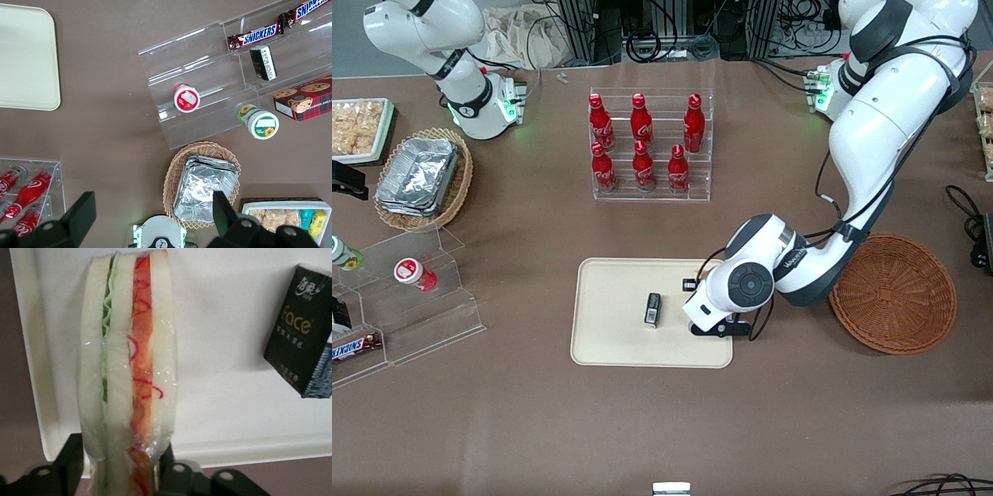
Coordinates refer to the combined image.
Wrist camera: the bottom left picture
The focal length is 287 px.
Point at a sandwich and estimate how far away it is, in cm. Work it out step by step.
Position in the image: (119, 359)
Edge pixels: (78, 381), (175, 381)
Apparent size = 175 - 78 = 97 px
Actual size ≈ 4.4 cm
Distance from the camera = focal length × actual size / apparent size = 287 × 4.4 / 97 = 13.0 cm
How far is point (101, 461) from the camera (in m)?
0.129
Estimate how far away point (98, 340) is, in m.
0.132
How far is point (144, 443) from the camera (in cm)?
12.4
